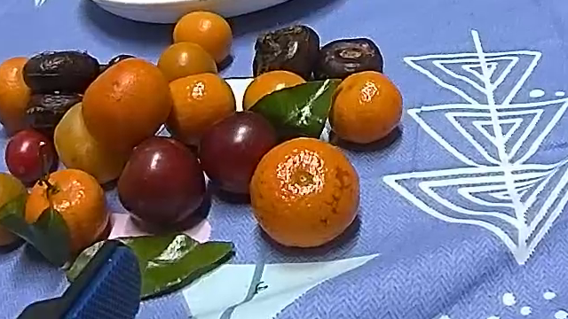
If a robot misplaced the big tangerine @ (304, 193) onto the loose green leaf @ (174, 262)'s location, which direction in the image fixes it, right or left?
right

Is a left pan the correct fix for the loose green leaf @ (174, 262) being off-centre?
yes

